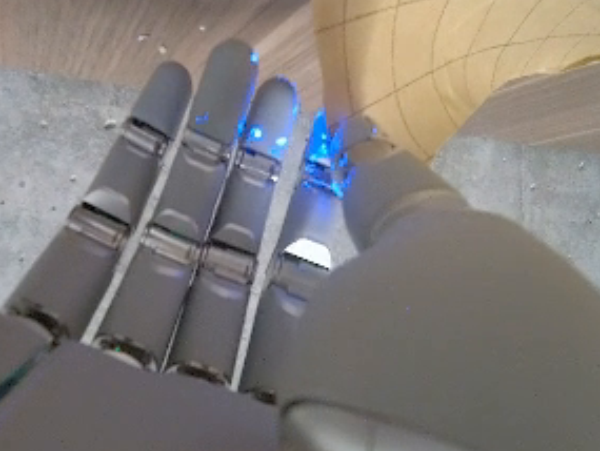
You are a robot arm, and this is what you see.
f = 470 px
[request] So which is further, the spot at (500,186) or the spot at (15,49)?
[reply] spot at (500,186)
[request] How far from the camera would you say the spot at (584,173) is in centimetres? Digits only.
[reply] 55.3
[request] i need the depth for the spot at (537,114)
Use centimetres. Digits only.
[reply] 38.6
[request] What's the spatial distance between the spot at (508,171) and the spot at (116,26) in centimetres? Digits only.
[reply] 39.5
[request] Does the camera see the spot at (116,26) from a shorter distance than the spot at (508,171)? True or false?
[reply] True
[request] Could you estimate how far the spot at (567,146) is from the camera in centimetres? Digits only.
[reply] 50.6
[request] What's the as-the-crow-flies distance from the spot at (537,114) to the spot at (500,186) in centimetres? Digits only.
[reply] 10.2
